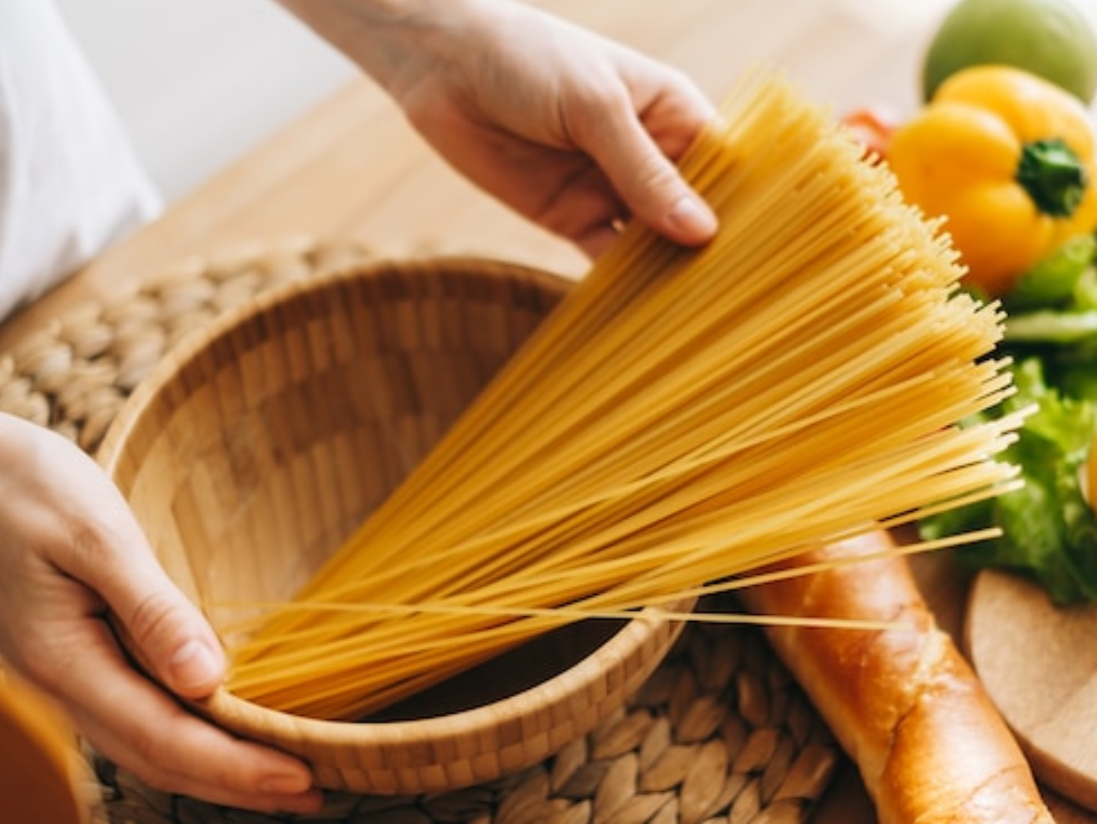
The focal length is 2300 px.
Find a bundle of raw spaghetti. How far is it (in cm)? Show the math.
Location: (672, 426)
Endpoints: (256, 701), (948, 245)
Size in pixels = sqrt((948 - 256)^2 + (701 - 245)^2) = 829 px
Actual size: about 23.6 cm
Distance = focal length * actual size / size in pixels = 2300 * 23.6 / 829 = 65.5 cm
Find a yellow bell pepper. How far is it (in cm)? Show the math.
Location: (1001, 171)
Endpoints: (939, 88), (1062, 245)
Size in pixels = sqrt((1062 - 939)^2 + (245 - 88)^2) = 199 px
Actual size: about 6.9 cm
Distance = focal length * actual size / size in pixels = 2300 * 6.9 / 199 = 79.7 cm
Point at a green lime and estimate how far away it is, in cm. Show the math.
Location: (1017, 36)
Endpoints: (936, 32), (1095, 41)
Size in pixels = sqrt((1095 - 936)^2 + (41 - 32)^2) = 159 px
Actual size: about 6.0 cm
Distance = focal length * actual size / size in pixels = 2300 * 6.0 / 159 = 86.8 cm
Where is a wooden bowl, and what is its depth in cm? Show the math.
Location: (321, 466)
Endpoints: (249, 305), (500, 775)
Size in pixels = sqrt((500 - 249)^2 + (775 - 305)^2) = 533 px
Actual size: about 16.7 cm
Distance = focal length * actual size / size in pixels = 2300 * 16.7 / 533 = 72.1 cm
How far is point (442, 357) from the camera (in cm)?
74.9
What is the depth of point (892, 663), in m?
0.67
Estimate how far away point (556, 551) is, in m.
0.66
